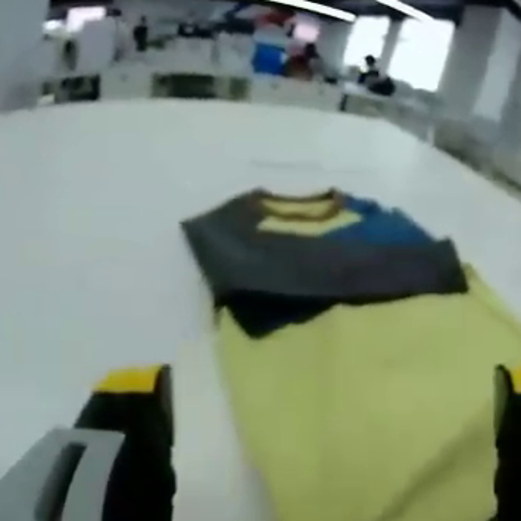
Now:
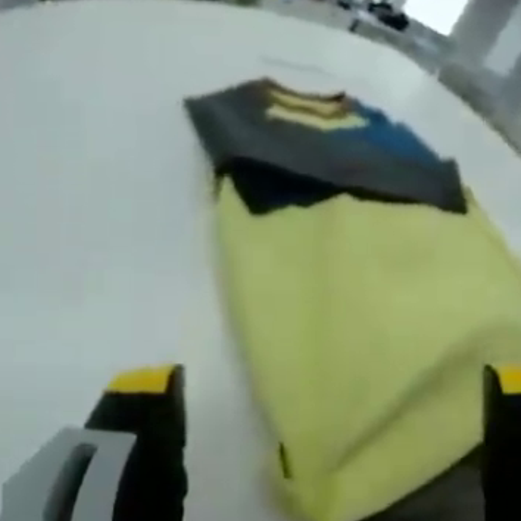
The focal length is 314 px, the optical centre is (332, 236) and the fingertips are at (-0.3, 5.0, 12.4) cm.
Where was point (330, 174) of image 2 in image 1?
[325, 287]
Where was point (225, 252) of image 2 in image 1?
[228, 379]
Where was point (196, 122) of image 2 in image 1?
[193, 245]
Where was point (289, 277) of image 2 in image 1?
[290, 396]
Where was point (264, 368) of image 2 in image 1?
[271, 480]
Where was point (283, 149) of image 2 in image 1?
[278, 270]
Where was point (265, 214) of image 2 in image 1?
[264, 337]
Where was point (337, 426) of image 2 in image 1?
out of view
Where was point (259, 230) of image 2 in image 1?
[259, 354]
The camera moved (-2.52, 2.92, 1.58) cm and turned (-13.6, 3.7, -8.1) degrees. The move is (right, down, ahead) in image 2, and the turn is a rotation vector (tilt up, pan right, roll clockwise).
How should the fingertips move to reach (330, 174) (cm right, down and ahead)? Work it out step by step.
Same point in image 1: (325, 287)
Lens distortion: small
With the camera's turn undone = (325, 287) rotated by (13.6, -3.7, 8.1) degrees = (303, 209)
Disparity in y = 209 - 174 = 35 px
Pixels from centre = 209 - 236 = -27 px
Depth = (focal length × move down - pixels from centre × move ahead) / disparity = (314 × 2.92 - (-27) × 1.58) / 35 = (916.88 - (-42.66)) / 35 = 959.54 / 35 = 27.4 cm
Right of the camera = (x - centre x) × depth / focal length = (330 - 332) × 27.4 / 314 = -0.2 cm
Down from the camera = (y - centre y) × depth / focal length = (174 - 236) × 27.4 / 314 = -5.4 cm
Offset = (right, down, depth) - fingertips = (-0.2, -5.4, 27.4) - (-0.3, 5.0, 12.4) = (0.1, -10.4, 15.0) cm
Between the fingers? no
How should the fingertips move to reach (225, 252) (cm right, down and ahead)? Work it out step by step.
Same point in image 1: (228, 379)
Lens distortion: too large to triangulate
Depth ≈ 17.9 cm
Right of the camera ≈ -6.3 cm
Down from the camera ≈ 0.9 cm
Offset = (right, down, depth) - fingertips = (-6.3, 0.9, 17.9) - (-0.3, 5.0, 12.4) = (-6.0, -4.1, 5.5) cm
Between the fingers? no
